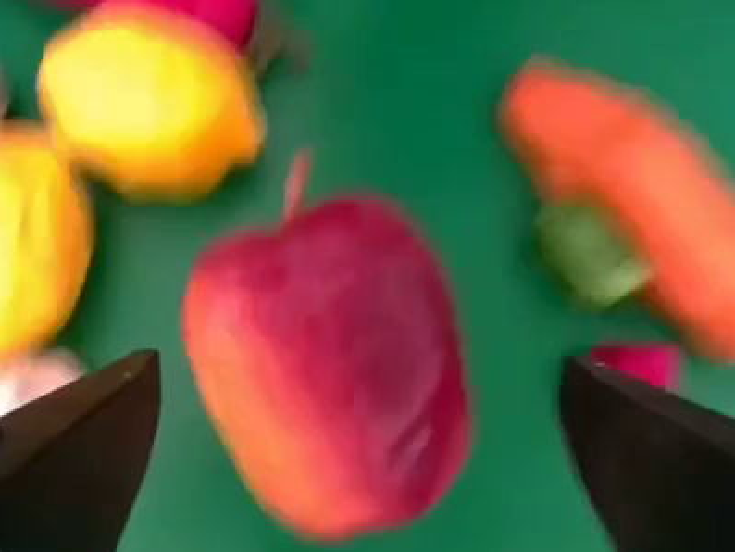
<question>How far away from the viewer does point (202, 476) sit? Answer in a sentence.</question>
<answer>The distance between the lens and point (202, 476) is 0.190 metres.</answer>
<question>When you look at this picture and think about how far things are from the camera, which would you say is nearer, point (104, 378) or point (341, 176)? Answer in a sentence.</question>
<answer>Measured from the camera, the closer of point (104, 378) and point (341, 176) is point (104, 378).</answer>
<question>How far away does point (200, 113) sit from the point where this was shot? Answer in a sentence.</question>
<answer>From the lens, point (200, 113) is about 0.174 metres away.</answer>
